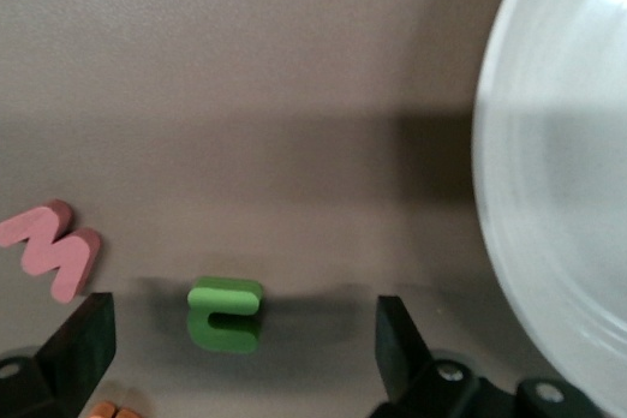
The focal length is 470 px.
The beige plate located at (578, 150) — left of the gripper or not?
no
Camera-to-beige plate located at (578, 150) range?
13.9 cm
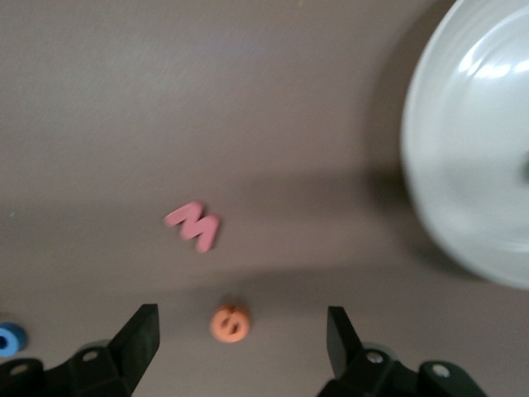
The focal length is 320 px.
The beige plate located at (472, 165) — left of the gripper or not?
no
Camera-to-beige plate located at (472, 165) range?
20.0 cm
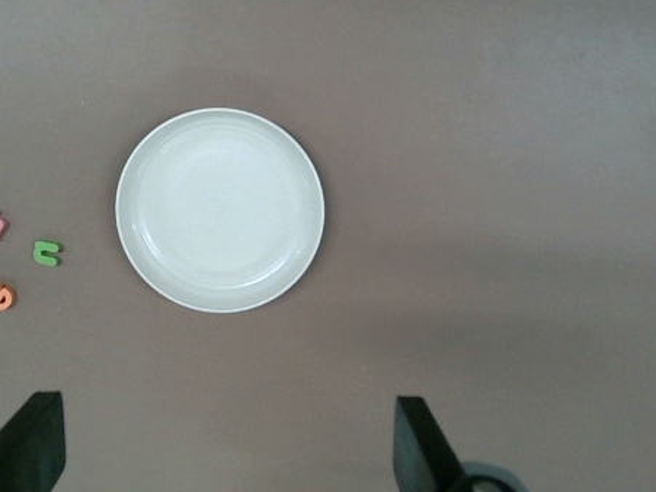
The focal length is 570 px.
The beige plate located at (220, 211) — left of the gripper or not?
yes
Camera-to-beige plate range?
55.7 cm
